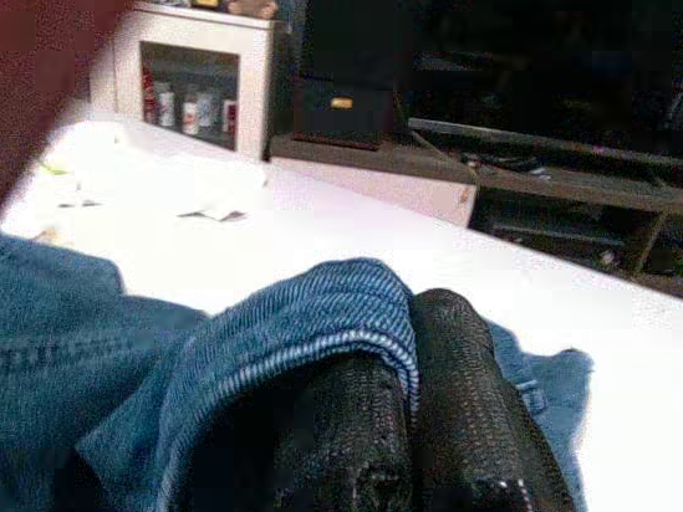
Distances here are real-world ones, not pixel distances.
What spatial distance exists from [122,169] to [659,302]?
0.619 metres

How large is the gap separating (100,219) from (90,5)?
507 mm

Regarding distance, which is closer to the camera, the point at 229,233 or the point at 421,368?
the point at 421,368

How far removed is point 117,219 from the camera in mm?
514

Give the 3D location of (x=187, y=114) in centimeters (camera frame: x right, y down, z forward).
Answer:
(-39.2, -36.0, 129.6)

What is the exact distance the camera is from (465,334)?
7.6 cm

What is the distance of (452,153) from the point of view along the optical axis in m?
1.357

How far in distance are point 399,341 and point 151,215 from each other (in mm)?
507

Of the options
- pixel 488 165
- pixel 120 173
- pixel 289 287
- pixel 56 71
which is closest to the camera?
pixel 56 71

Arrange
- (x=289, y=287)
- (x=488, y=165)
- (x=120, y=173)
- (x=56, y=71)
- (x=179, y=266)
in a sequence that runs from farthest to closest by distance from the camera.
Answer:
(x=488, y=165) > (x=120, y=173) > (x=179, y=266) > (x=289, y=287) > (x=56, y=71)

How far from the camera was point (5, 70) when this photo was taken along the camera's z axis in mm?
67

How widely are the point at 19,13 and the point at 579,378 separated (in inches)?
12.96

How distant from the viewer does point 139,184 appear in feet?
1.880

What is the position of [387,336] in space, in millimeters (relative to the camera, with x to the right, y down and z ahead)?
(6, 11, 68)

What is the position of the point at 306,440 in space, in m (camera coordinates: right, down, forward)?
(-0.004, 0.022, 0.060)

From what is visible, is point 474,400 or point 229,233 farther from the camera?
point 229,233

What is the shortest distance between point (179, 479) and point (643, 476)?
33.3 cm

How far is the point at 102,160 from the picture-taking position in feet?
1.913

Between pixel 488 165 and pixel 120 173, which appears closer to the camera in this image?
pixel 120 173

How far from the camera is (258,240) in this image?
0.529m

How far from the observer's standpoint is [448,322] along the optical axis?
0.079 m

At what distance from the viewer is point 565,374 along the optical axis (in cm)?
31.5

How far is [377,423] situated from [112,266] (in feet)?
0.946
